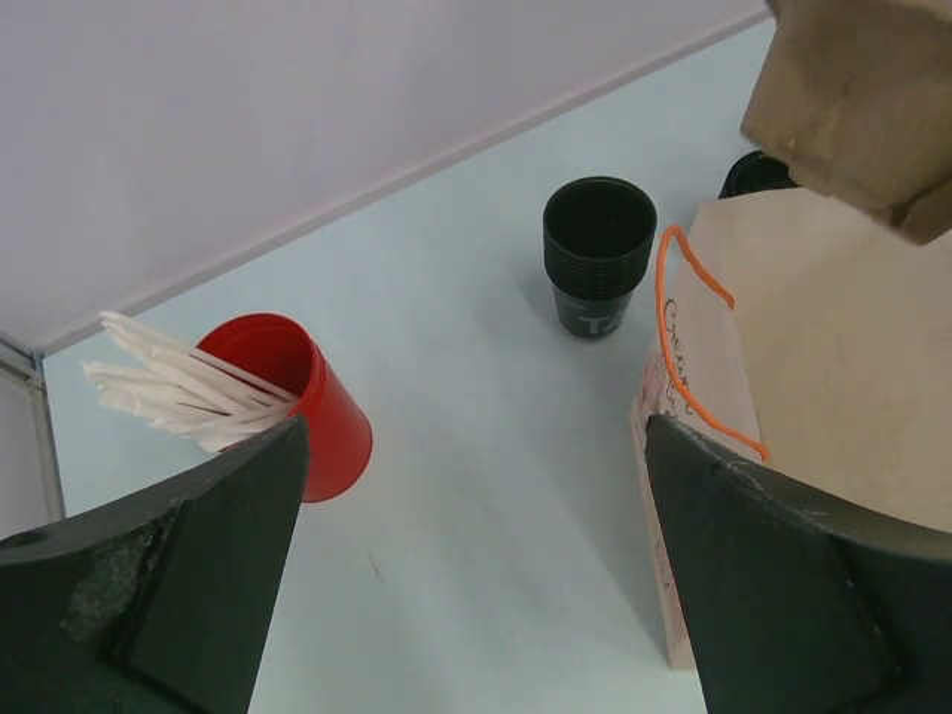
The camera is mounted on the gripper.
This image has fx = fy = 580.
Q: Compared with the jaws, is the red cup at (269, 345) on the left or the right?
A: left
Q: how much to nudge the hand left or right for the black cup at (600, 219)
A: right: 10.6 centimeters
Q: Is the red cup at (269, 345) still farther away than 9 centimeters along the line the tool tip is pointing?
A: yes
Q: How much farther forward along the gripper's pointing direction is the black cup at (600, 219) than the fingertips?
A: about 33.4 centimeters
